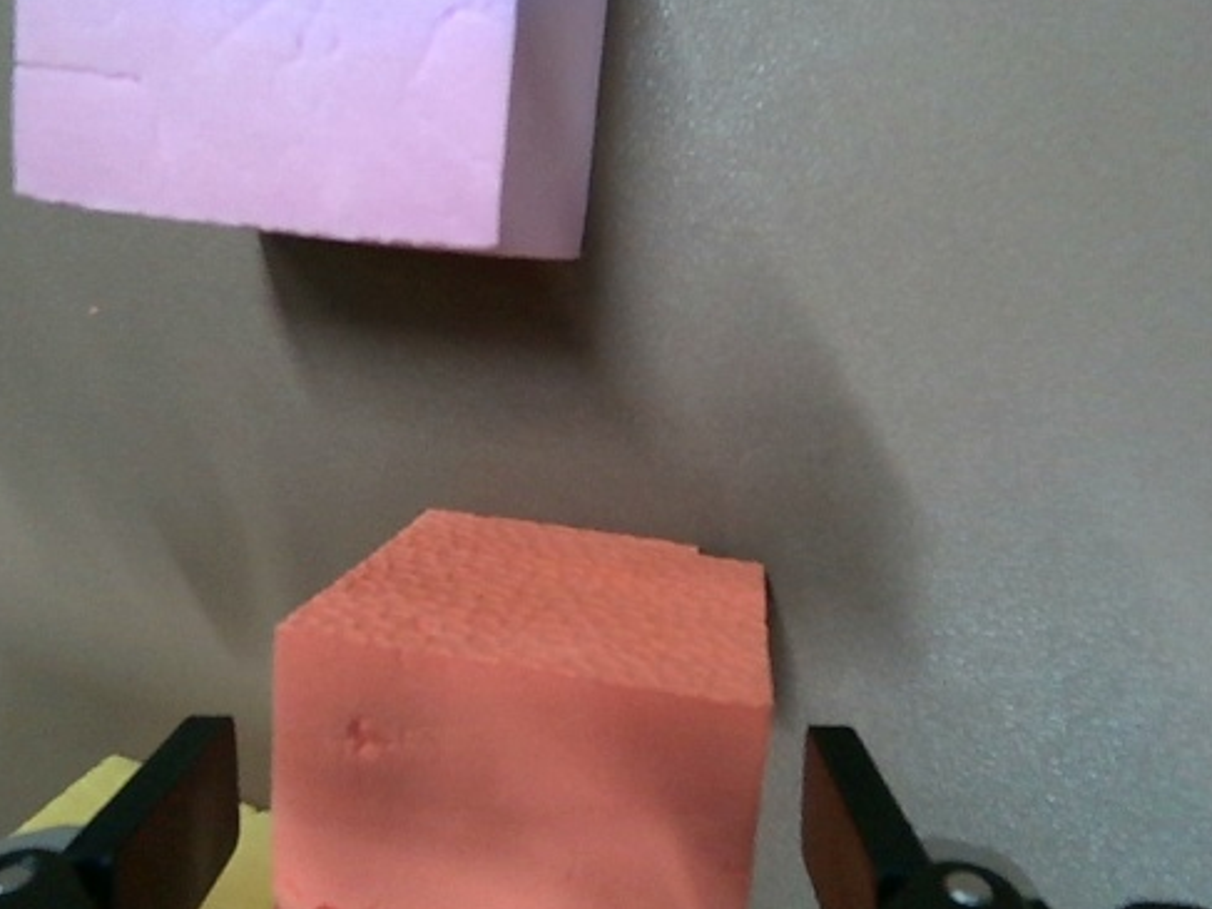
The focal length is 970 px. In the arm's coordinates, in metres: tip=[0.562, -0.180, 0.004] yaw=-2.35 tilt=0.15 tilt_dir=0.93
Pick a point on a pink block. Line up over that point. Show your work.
Pink block: at (516, 770)
Where the gripper would land: (522, 774)
Error right in the image ≈ 0.010 m
Error up in the image ≈ 0.025 m
Image right, in the arm's axes = (cos(yaw), sin(yaw)) = (cos(-2.35), sin(-2.35)) = (-0.703, -0.711)
Image up, in the arm's axes = (-sin(yaw), cos(yaw)) = (0.711, -0.703)
Move = error right × image right + error up × image up = 0.010 × (-0.703, -0.711) + 0.025 × (0.711, -0.703) = (0.011, -0.025) m
New position = tip + move = (0.562, -0.180) + (0.011, -0.025) = (0.573, -0.205) m
Distance to move = √(0.011² + (-0.025)²) = 0.027 m
Already lined up (within 0.02 m)? 0.027 ≥ 0.02, so no
